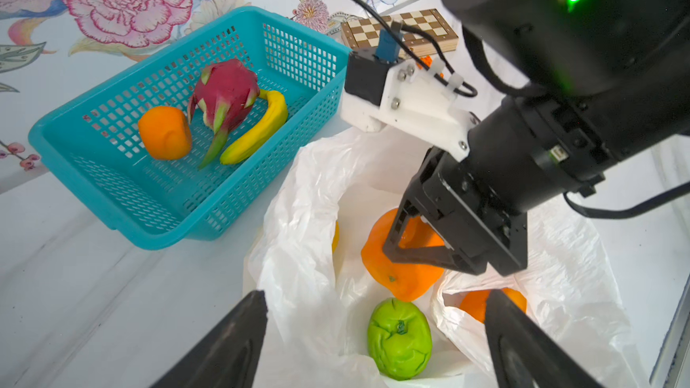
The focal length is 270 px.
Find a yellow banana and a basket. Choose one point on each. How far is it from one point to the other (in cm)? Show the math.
Yellow banana: pixel (262, 130), depth: about 42.2 cm
Basket: pixel (164, 202), depth: about 37.6 cm
Gap in the image plane: about 15.4 cm
Depth gap = 42.2 - 37.6 = 4.6 cm
Distance = sqrt(gap in the image plane^2 + depth gap^2) = sqrt(15.4^2 + 4.6^2) = 16.1 cm
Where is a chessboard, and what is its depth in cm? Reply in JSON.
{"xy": [360, 31], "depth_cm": 58.7}
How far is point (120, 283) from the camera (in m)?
0.33
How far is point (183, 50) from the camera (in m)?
0.42
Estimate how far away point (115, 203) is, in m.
0.27
